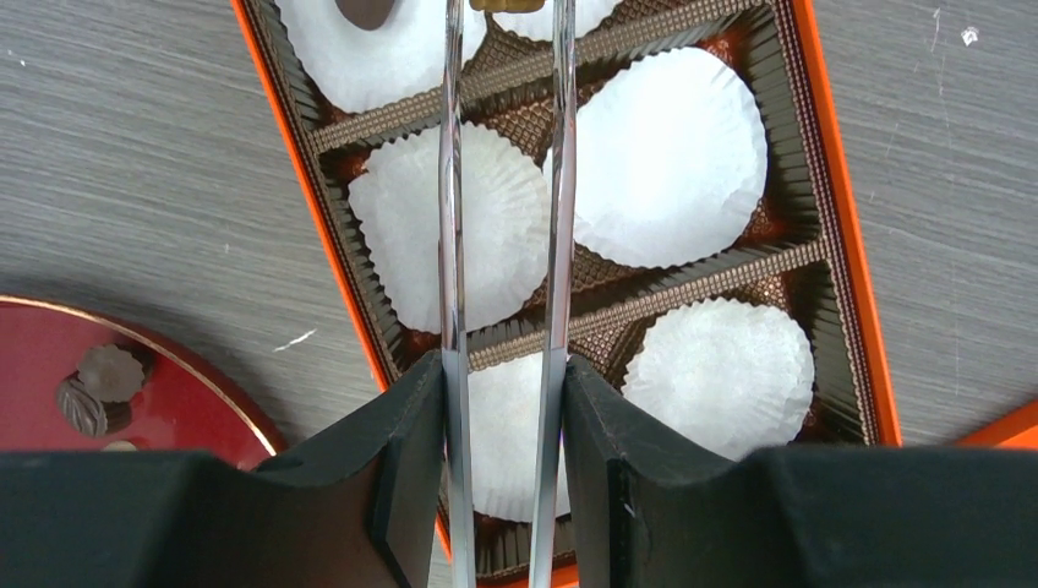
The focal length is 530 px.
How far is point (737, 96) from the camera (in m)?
0.23
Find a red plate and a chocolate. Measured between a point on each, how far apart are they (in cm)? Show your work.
Red plate: pixel (192, 410), depth ≈ 26.9 cm
Chocolate: pixel (113, 374), depth ≈ 24.7 cm
Offset across the image ≈ 3.3 cm
Depth offset = 26.9 - 24.7 = 2.2 cm
Total distance = √(offset across the image² + depth offset²) = √(3.3² + 2.2²) = 4.0 cm
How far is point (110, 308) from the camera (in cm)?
26.3
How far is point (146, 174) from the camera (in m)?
0.25
